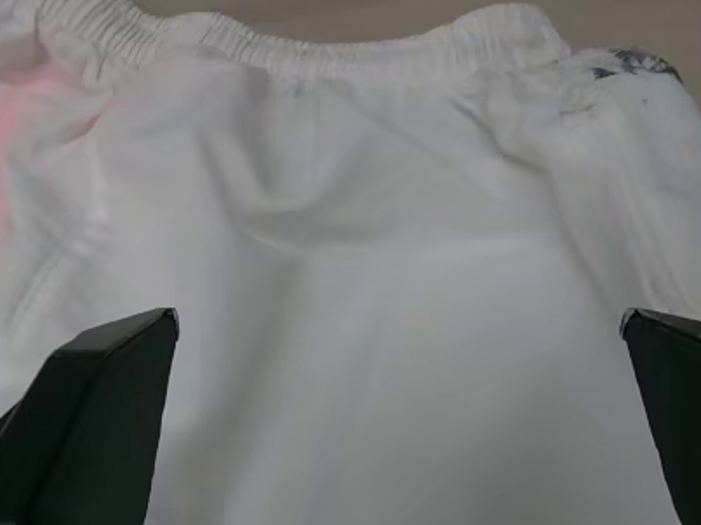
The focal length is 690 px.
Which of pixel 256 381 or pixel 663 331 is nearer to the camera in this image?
pixel 663 331

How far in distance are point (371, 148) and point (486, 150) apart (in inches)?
1.50

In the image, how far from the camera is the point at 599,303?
7.32 inches

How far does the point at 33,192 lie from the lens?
0.216 meters

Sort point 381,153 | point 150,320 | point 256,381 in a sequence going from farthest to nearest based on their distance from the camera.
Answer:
point 381,153
point 256,381
point 150,320

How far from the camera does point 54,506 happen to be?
62mm

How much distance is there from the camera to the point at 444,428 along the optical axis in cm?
17.5

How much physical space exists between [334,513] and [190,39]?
0.183 meters

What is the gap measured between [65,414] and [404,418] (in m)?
0.120

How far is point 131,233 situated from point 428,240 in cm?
8.7

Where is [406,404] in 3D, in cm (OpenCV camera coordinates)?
(1.5, 3.8, 18.0)

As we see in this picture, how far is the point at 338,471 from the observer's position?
0.550 ft

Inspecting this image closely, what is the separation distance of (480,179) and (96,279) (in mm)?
122

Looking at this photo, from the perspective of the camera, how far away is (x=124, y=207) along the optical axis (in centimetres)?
20.1

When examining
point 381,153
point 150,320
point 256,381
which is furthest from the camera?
point 381,153

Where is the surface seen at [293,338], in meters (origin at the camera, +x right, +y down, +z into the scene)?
(-0.016, 0.021, 0.187)

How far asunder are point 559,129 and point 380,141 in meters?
0.058

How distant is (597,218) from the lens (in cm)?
19.2

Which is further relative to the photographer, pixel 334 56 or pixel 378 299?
pixel 334 56

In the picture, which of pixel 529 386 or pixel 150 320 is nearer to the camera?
pixel 150 320

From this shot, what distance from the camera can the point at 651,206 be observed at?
0.181 metres

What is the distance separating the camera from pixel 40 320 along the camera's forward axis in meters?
0.183

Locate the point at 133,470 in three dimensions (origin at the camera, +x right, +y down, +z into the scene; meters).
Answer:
(-0.027, 0.025, 0.082)
